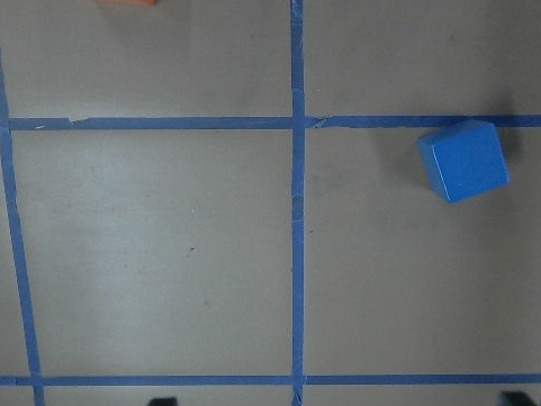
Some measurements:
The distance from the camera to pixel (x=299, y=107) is 43.2 centimetres.
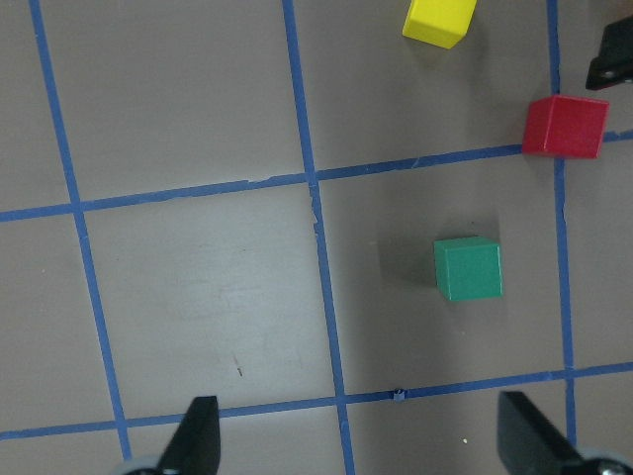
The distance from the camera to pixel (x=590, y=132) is 39.5 centimetres.
